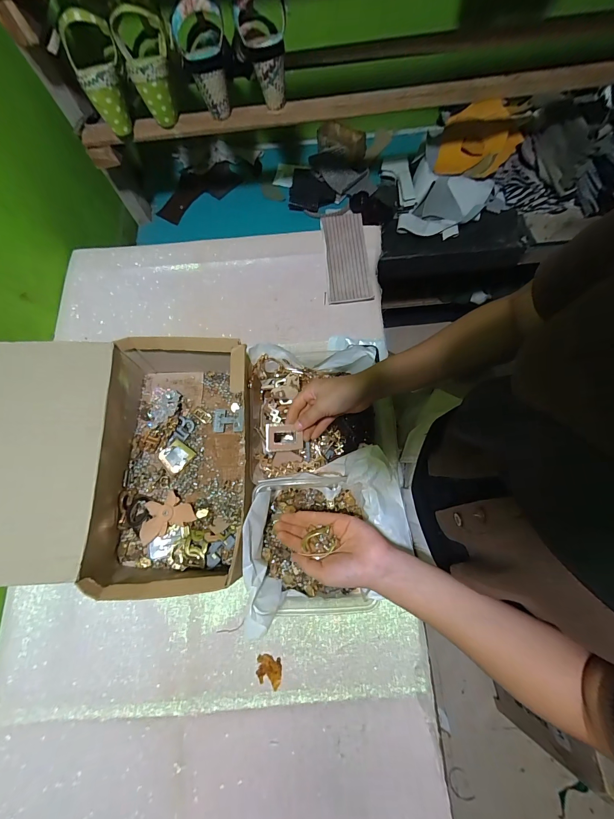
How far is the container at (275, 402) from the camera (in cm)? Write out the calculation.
Edges: (279, 346), (279, 478)
True size ≈ 20.6 cm
Size in the image = 478 - 346 = 132 px
Focal length ≈ 330 px
Distance = focal length * true size / size in the image = 330 * 20.6 / 132 = 51.5 cm
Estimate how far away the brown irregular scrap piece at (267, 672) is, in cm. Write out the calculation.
Edges: (272, 656), (272, 689)
True size ≈ 4.6 cm
Size in the image = 689 - 656 = 33 px
Distance = focal length * true size / size in the image = 330 * 4.6 / 33 = 46.0 cm
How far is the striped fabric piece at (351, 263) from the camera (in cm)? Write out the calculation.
Edges: (343, 212), (353, 302)
True size ≈ 17.4 cm
Size in the image = sqrt((353 - 343)^2 + (302 - 212)^2) = 91 px
Distance = focal length * true size / size in the image = 330 * 17.4 / 91 = 63.1 cm
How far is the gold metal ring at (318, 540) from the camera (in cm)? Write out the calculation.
Edges: (301, 544), (339, 544)
True size ≈ 4.6 cm
Size in the image = 339 - 301 = 38 px
Distance = focal length * true size / size in the image = 330 * 4.6 / 38 = 39.9 cm
